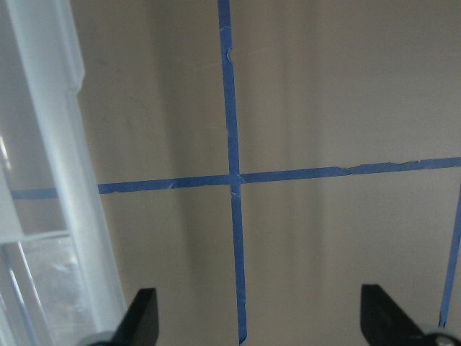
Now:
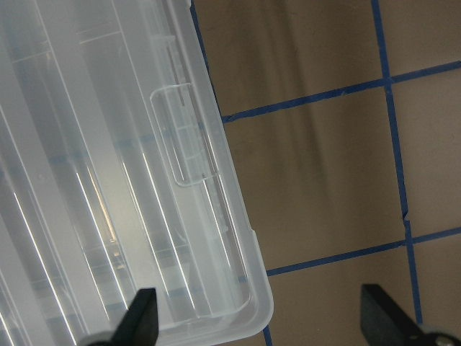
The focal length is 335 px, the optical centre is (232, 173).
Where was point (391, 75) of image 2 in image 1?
[241, 171]
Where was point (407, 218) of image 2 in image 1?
[245, 345]
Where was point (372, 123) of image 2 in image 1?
[209, 230]
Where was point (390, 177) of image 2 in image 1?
[228, 298]
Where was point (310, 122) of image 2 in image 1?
[120, 218]
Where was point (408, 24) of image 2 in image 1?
[272, 107]
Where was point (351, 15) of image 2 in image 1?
[191, 80]
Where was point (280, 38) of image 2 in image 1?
[78, 96]
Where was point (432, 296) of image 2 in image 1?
out of view
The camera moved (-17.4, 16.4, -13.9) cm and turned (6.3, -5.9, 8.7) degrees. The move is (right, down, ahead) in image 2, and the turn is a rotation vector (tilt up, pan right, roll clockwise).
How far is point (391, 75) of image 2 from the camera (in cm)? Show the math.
In image 1: (241, 171)
Lens distortion: small
Without the rotation = (241, 171) rotated by (-6.3, 5.9, -8.7) degrees = (278, 204)
Shift in y = 204 - 75 = 129 px
Pixels from centre = 204 - 173 = 31 px
Depth = (focal length * move down - pixels from centre * move ahead) / shift = (335 * 16.4 - 31 * (-13.9)) / 129 = (5494 - (-430.9)) / 129 = 5924.9 / 129 = 45.9 cm
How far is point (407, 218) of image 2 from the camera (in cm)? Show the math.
In image 1: (245, 345)
Lens distortion: small
Without the rotation = (245, 345) rotated by (-6.3, 5.9, -8.7) degrees = (313, 390)
Shift in y = 390 - 218 = 172 px
Pixels from centre = 390 - 173 = 217 px
Depth = (focal length * move down - pixels from centre * move ahead) / shift = (335 * 16.4 - 217 * (-13.9)) / 172 = (5494 - (-3016.3)) / 172 = 8510.3 / 172 = 49.5 cm
